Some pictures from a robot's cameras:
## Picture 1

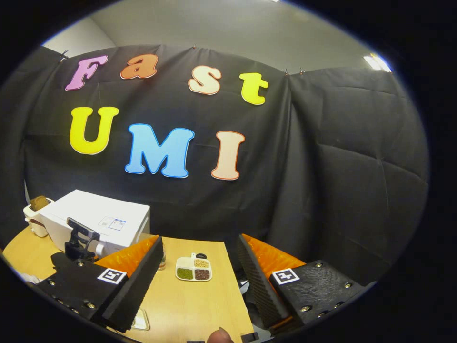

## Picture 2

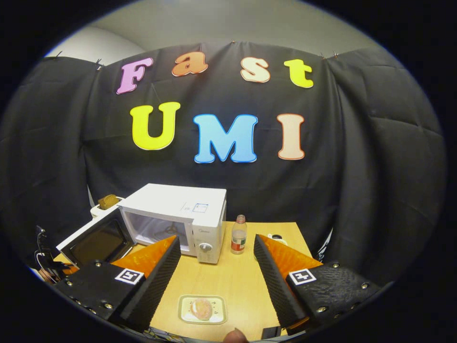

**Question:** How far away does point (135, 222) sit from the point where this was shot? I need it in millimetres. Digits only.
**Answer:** 526

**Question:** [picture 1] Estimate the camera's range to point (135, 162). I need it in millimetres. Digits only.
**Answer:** 668

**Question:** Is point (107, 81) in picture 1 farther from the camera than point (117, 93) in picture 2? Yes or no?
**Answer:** No.

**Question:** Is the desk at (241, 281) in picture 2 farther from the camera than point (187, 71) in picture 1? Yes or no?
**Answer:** No.

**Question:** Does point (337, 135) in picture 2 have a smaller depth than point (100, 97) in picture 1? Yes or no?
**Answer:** No.

